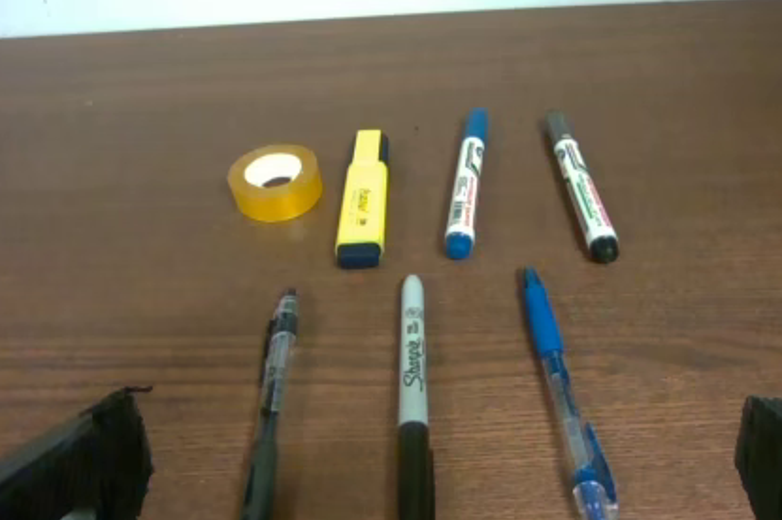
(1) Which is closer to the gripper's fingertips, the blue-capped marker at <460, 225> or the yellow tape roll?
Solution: the blue-capped marker
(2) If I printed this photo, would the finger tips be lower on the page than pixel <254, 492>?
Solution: no
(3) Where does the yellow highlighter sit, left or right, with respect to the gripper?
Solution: left
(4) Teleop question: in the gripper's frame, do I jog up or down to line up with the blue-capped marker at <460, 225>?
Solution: down
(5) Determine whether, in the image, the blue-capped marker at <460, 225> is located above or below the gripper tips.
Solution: above
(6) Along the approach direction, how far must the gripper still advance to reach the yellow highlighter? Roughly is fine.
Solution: approx. 10 inches
